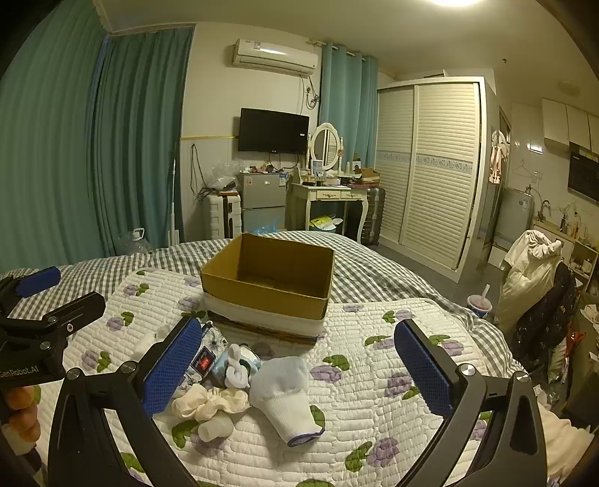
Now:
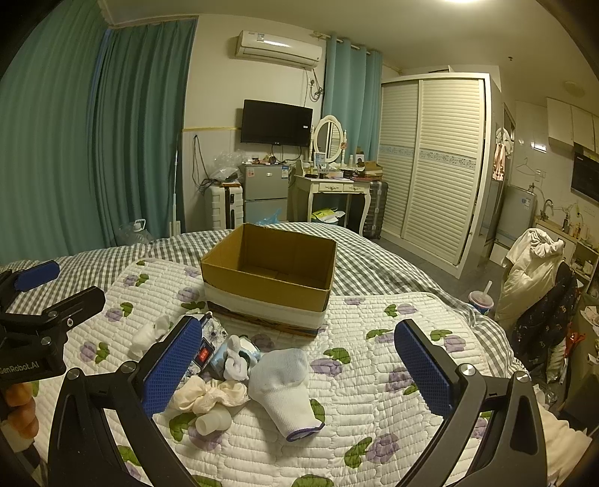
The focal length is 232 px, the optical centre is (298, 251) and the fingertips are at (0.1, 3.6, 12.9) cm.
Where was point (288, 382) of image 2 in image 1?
[289, 389]
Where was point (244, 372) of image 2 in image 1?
[245, 379]
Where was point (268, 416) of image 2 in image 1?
[269, 422]
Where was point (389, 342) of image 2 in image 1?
[387, 349]
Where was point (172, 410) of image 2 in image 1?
[175, 418]
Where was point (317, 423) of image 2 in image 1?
[318, 429]
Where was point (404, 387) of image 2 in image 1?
[403, 392]
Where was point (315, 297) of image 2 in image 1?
[314, 305]
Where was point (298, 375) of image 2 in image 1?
[298, 382]
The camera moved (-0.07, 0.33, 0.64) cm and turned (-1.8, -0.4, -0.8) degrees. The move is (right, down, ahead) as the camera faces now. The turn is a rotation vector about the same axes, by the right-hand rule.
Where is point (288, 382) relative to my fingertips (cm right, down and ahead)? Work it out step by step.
In image 1: (289, 389)
Lens distortion: too large to triangulate
Depth ≈ 24.7 cm
Right of the camera ≈ -1.2 cm
Down from the camera ≈ 15.8 cm
From the fingertips = (right, down, depth) - fingertips = (-1.2, 15.8, 24.7) - (0.1, 3.6, 12.9) = (-1.3, 12.2, 11.8) cm
Between the fingers? no
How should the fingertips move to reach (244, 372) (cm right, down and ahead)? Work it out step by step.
In image 1: (245, 379)
Lens distortion: too large to triangulate
Depth ≈ 25.4 cm
Right of the camera ≈ -6.7 cm
Down from the camera ≈ 15.0 cm
From the fingertips = (right, down, depth) - fingertips = (-6.7, 15.0, 25.4) - (0.1, 3.6, 12.9) = (-6.8, 11.4, 12.5) cm
Between the fingers? no
